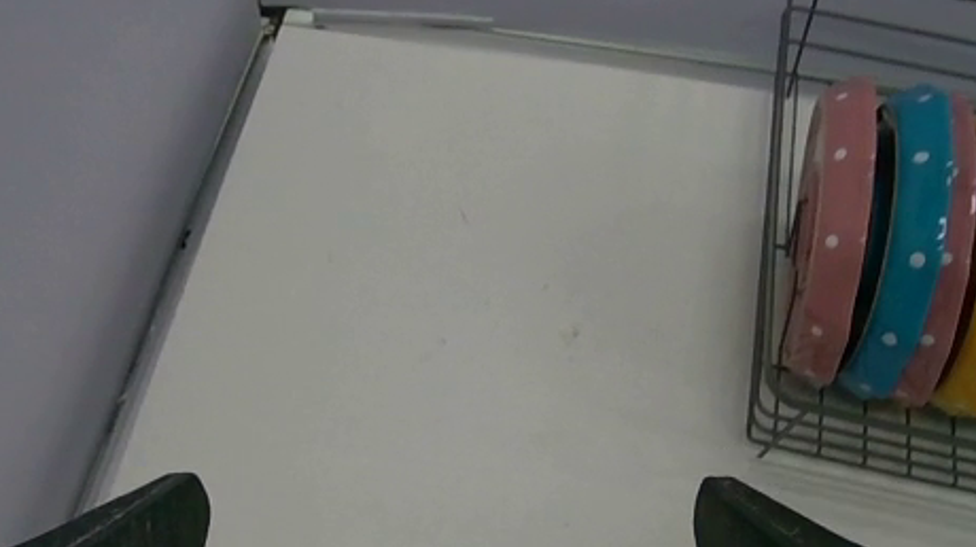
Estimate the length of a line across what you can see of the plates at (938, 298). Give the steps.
Physical size ≈ 16.7 cm
Edges: (918, 407), (974, 115)
Size in the image = √((974 − 918)² + (407 − 115)²) = 297 px
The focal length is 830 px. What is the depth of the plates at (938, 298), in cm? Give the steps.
Distance = focal length × physical size ÷ size in the image = 830 × 16.7 ÷ 297 = 46.7 cm
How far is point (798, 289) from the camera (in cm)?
50.2
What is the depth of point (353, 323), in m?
0.599
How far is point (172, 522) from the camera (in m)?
0.133
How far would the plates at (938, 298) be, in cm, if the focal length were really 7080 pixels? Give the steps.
Distance = focal length × physical size ÷ size in the image = 7080 × 16.7 ÷ 297 = 398.1 cm
